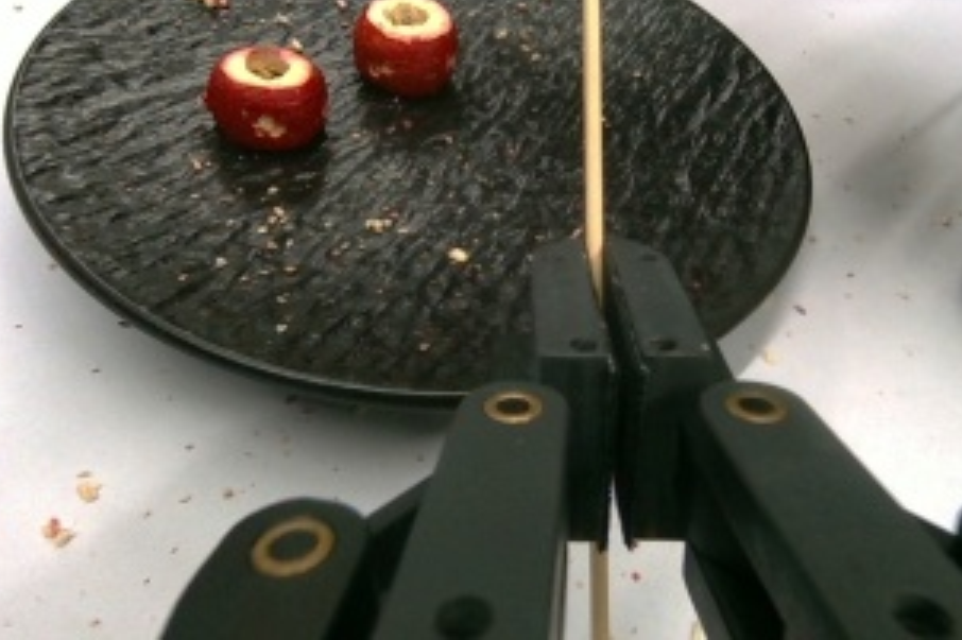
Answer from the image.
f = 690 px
How wide is the cored red fruit at pixel (x=265, y=93), so I know how far to open the claw? 2.9 cm
